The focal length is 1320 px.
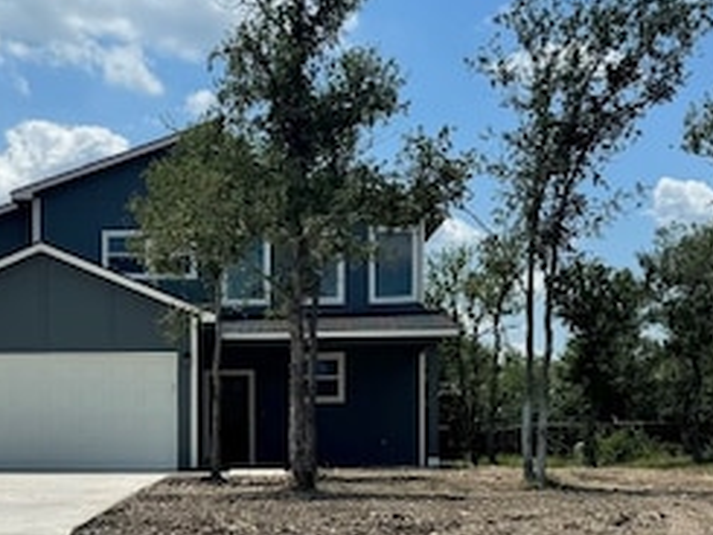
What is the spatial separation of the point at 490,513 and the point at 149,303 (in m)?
11.2

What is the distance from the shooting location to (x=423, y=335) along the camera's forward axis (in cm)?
2397

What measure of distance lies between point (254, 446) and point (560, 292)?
23.0 ft

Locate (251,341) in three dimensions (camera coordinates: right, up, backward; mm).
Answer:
(-1945, -1373, -24367)

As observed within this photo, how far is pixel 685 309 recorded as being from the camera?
1234 inches

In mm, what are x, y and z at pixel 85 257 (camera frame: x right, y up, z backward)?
(-5214, 210, -25134)

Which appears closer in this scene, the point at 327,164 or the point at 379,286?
the point at 327,164

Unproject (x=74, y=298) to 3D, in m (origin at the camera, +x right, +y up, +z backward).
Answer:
(-4.73, -0.50, -21.80)

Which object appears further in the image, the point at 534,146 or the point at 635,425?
the point at 635,425

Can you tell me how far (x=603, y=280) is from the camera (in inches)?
1236

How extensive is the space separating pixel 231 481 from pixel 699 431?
15.4 metres

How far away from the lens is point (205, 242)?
52.9ft

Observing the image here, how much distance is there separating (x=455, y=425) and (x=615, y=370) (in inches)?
153

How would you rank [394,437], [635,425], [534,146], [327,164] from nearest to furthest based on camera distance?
1. [327,164]
2. [534,146]
3. [394,437]
4. [635,425]

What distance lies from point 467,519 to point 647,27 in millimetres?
9294

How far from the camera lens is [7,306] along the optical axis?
21.7 m

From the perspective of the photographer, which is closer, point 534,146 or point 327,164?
point 327,164

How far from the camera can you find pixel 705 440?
101 feet

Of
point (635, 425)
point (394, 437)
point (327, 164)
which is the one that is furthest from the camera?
point (635, 425)

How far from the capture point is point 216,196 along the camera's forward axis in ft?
51.0

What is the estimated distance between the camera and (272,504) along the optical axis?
41.9 ft

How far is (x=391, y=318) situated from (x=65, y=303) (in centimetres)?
624

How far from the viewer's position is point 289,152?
15930 millimetres
